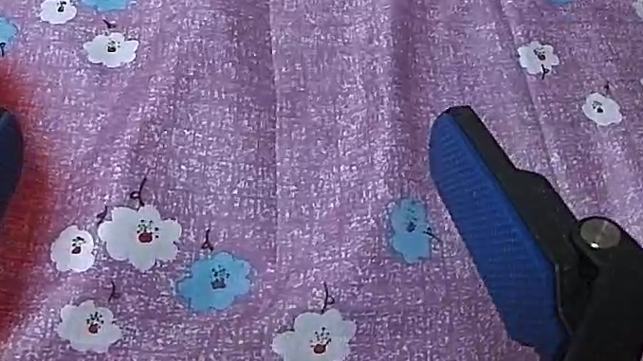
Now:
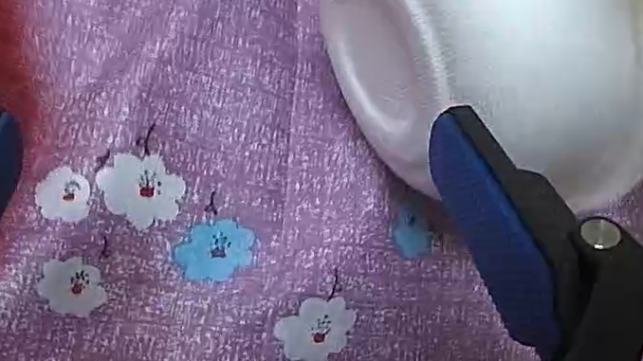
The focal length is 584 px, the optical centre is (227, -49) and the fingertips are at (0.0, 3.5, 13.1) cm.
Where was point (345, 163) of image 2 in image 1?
[331, 188]
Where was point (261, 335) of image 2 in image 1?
[260, 352]
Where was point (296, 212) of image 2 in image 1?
[288, 239]
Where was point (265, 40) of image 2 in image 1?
[239, 88]
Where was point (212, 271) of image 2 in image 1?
[215, 301]
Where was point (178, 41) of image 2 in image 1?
[158, 102]
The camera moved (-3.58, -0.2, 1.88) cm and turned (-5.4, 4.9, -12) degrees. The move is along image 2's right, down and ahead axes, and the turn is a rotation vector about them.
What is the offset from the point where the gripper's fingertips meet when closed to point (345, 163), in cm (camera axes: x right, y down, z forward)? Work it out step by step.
Match in image 1: (331, 188)
Lens distortion: noticeable, but triangulation still works here
With the camera's turn undone = (331, 188) rotated by (5.4, -4.9, 12) degrees = (234, 135)
Disparity in x = 234 - 345 = -111 px
Pixels from centre = 234 - 227 = 7 px
Depth = (focal length × move right - pixels from centre × move ahead) / disparity = (584 × (-3.58) - 7 × 1.88) / (-111) = (-2090.72 - 13.16) / (-111) = -2103.88 / (-111) = 19.0 cm
Right of the camera ≈ 4.1 cm
Down from the camera ≈ 7.3 cm
Offset = (right, down, depth) - fingertips = (4.1, 7.3, 19.0) - (0.0, 3.5, 13.1) = (4.1, 3.8, 5.9) cm
Between the fingers? no
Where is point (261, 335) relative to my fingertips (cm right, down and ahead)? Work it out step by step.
Match in image 1: (260, 352)
Lens distortion: too large to triangulate
Depth by eye ≈ 13.9 cm
Right of the camera ≈ 0.9 cm
Down from the camera ≈ 10.9 cm
Offset = (right, down, depth) - fingertips = (0.9, 10.9, 13.9) - (0.0, 3.5, 13.1) = (0.9, 7.4, 0.8) cm
Between the fingers? no
